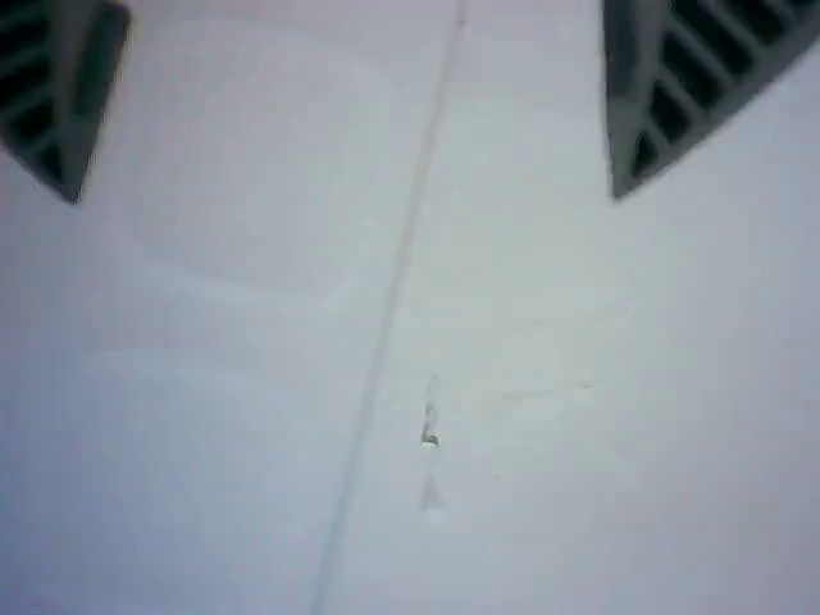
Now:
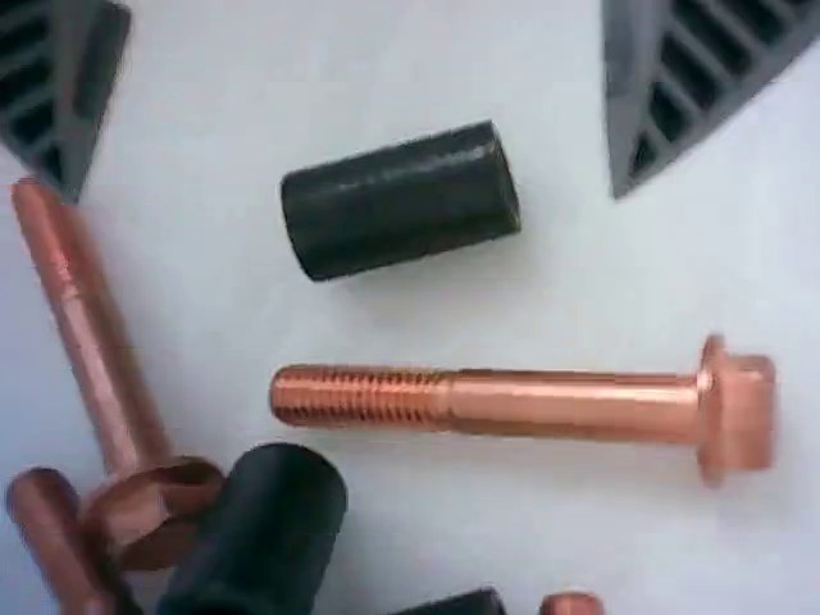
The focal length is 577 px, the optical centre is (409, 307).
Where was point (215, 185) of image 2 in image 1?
[632, 262]
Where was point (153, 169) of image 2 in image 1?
[588, 249]
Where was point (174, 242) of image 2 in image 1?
[597, 303]
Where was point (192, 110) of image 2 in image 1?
[622, 210]
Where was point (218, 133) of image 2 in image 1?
[638, 226]
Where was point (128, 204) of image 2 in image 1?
[567, 272]
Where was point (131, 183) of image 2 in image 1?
[571, 258]
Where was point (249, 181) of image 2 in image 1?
[658, 260]
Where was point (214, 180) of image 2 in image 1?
[631, 258]
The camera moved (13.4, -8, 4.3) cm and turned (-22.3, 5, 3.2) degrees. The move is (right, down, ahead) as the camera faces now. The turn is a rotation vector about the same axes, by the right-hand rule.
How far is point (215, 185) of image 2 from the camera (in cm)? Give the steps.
Match in image 1: (632, 262)
Lens distortion: small
With the camera's turn undone = (632, 262) rotated by (22.3, -5, -3.2) degrees = (588, 9)
Parallax in x = 588 - 215 = 373 px
Pixels from centre = 588 - 409 = 179 px
Depth = (focal length × move right - pixels from centre × move ahead) / parallax = (577 × 13.4 - 179 × 4.3) / 373 = (7731.8 - 769.7) / 373 = 6962.1 / 373 = 18.7 cm
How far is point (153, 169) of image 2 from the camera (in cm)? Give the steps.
Match in image 1: (588, 249)
Lens distortion: small
With the camera's turn undone = (588, 249) rotated by (22.3, -5, -3.2) degrees = (542, -6)
Parallax in x = 542 - 153 = 389 px
Pixels from centre = 542 - 409 = 133 px
Depth = (focal length × move right - pixels from centre × move ahead) / parallax = (577 × 13.4 - 133 × 4.3) / 389 = (7731.8 - 571.9) / 389 = 7159.9 / 389 = 18.4 cm
